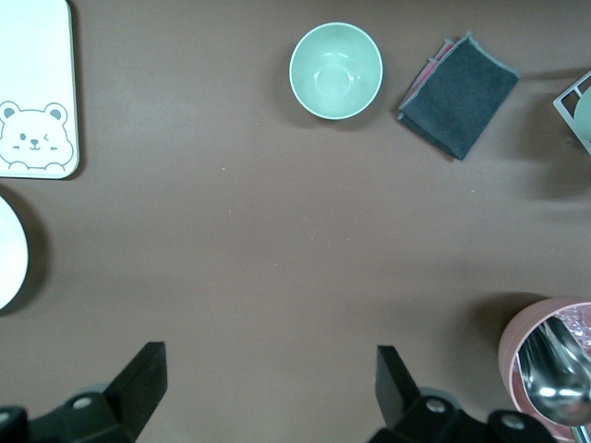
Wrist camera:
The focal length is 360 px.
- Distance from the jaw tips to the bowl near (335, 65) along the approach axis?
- 14.1 in
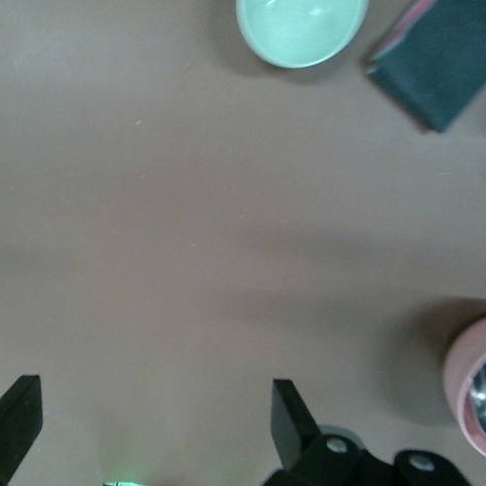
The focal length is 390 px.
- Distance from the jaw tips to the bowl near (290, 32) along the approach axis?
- 11.2 in
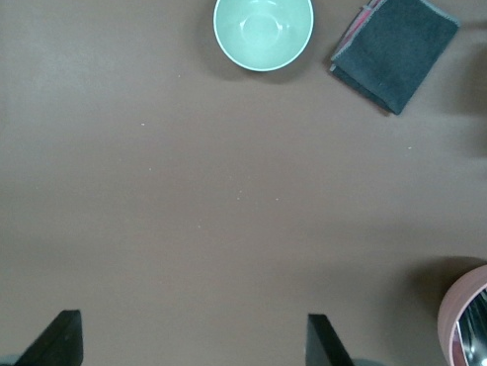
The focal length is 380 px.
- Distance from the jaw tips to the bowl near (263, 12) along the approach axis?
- 14.0 in
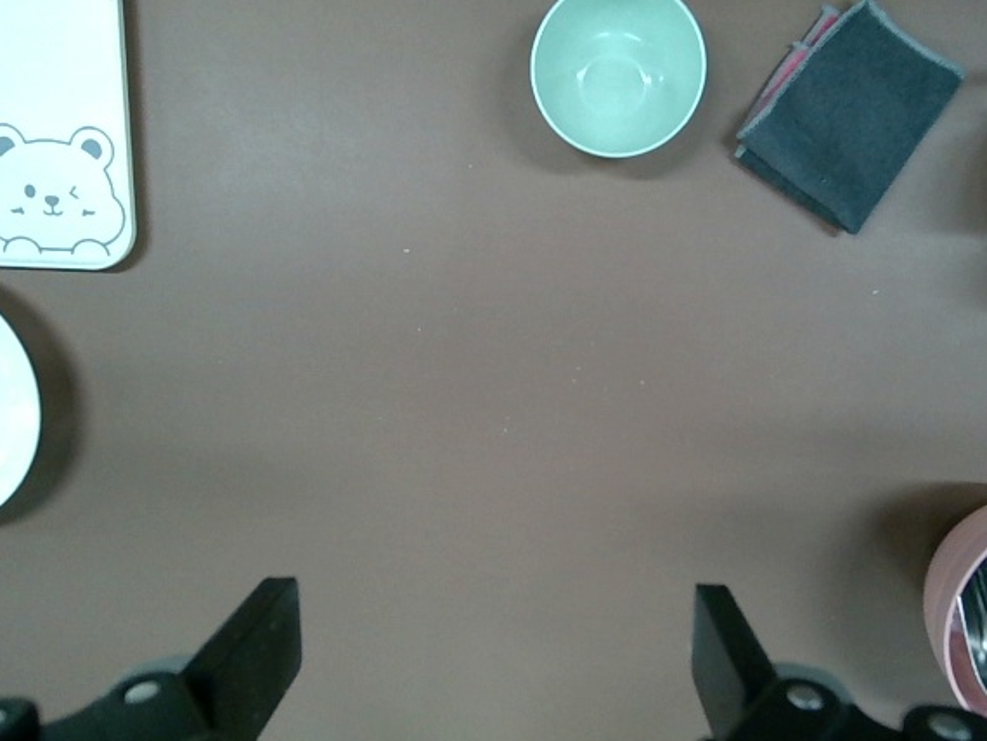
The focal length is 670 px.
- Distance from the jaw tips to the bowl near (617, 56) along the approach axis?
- 14.0 in
